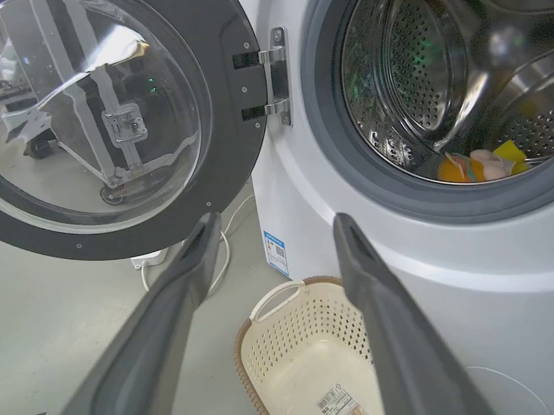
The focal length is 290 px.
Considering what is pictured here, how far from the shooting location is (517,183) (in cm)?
28.3

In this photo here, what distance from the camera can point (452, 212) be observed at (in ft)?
1.106

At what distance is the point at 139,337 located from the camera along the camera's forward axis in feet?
0.206

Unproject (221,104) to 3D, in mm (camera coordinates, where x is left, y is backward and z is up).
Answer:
(78, -396, 146)

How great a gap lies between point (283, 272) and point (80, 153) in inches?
19.20

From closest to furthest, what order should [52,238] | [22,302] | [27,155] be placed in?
1. [27,155]
2. [52,238]
3. [22,302]

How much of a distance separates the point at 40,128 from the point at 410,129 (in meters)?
0.716

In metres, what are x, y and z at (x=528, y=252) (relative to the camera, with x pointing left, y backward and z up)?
(-0.263, -0.292, -0.047)

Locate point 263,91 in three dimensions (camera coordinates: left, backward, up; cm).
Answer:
(2.0, -41.5, 17.1)

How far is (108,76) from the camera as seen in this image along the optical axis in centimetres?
32.1

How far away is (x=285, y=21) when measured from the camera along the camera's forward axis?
0.383 metres

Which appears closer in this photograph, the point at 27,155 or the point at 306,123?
the point at 27,155

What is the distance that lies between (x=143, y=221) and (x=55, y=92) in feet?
0.661

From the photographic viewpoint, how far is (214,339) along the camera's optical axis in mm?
602

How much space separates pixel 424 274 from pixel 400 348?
1.218ft

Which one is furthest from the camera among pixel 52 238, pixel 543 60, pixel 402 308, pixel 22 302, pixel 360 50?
pixel 22 302

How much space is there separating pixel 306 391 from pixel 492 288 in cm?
34.8

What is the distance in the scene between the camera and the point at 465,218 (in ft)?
1.076

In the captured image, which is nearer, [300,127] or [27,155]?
[27,155]

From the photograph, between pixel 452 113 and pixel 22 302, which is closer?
pixel 452 113

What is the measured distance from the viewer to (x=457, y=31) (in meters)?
0.543

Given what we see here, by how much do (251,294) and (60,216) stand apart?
44.0 centimetres

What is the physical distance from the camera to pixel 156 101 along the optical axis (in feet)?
1.158
